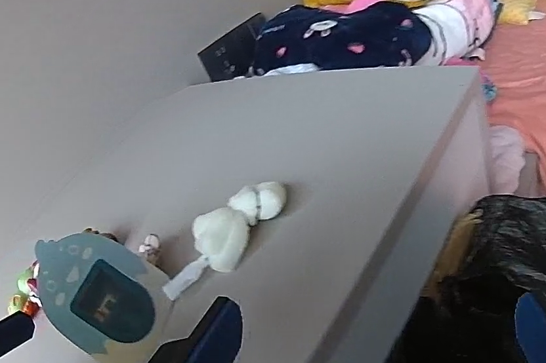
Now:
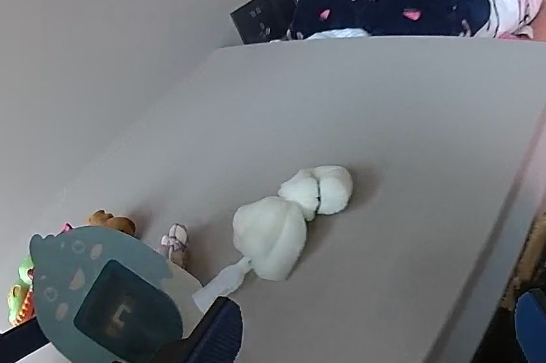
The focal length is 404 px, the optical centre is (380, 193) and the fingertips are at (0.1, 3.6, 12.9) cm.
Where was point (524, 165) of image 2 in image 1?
[427, 174]
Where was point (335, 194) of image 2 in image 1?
[270, 202]
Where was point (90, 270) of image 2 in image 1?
[82, 267]
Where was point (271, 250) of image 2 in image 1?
[222, 248]
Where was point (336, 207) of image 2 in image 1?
[272, 213]
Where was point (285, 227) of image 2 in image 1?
[232, 230]
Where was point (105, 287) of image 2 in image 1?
[94, 280]
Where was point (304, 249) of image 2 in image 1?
[247, 247]
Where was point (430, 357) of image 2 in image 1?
[334, 330]
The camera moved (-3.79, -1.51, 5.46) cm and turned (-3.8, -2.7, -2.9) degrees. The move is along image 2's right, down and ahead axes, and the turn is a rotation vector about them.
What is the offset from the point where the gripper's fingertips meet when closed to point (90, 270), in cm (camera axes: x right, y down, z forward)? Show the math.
Match in image 1: (82, 267)
Lens distortion: large, but it has little effect on this depth
Corrected for the turn = (82, 267) rotated by (3.8, 2.7, 2.9) degrees = (110, 224)
Shift in y = 224 - 270 = -46 px
Pixels from centre = 224 - 193 = 31 px
Depth = (focal length × move down - pixels from centre × move ahead) / shift = (404 × (-1.51) - 31 × 5.46) / (-46) = (-610.04 - 169.26) / (-46) = -779.3 / (-46) = 16.9 cm
Right of the camera ≈ -15.3 cm
Down from the camera ≈ 4.0 cm
Offset = (right, down, depth) - fingertips = (-15.3, 4.0, 16.9) - (0.1, 3.6, 12.9) = (-15.4, 0.4, 4.0) cm
If I closed now, would that point be between the fingertips? no
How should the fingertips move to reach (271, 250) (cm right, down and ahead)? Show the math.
Match in image 1: (222, 248)
Lens distortion: small
Corrected for the turn = (222, 248) rotated by (3.8, 2.7, 2.9) degrees = (243, 213)
Shift in y = 213 - 250 = -37 px
Pixels from centre = 213 - 193 = 20 px
Depth = (focal length × move down - pixels from centre × move ahead) / shift = (404 × (-1.51) - 20 × 5.46) / (-37) = (-610.04 - 109.2) / (-37) = -719.24 / (-37) = 19.4 cm
Right of the camera ≈ -5.4 cm
Down from the camera ≈ 2.8 cm
Offset = (right, down, depth) - fingertips = (-5.4, 2.8, 19.4) - (0.1, 3.6, 12.9) = (-5.5, -0.8, 6.5) cm
If I closed now, would that point be between the fingertips? no
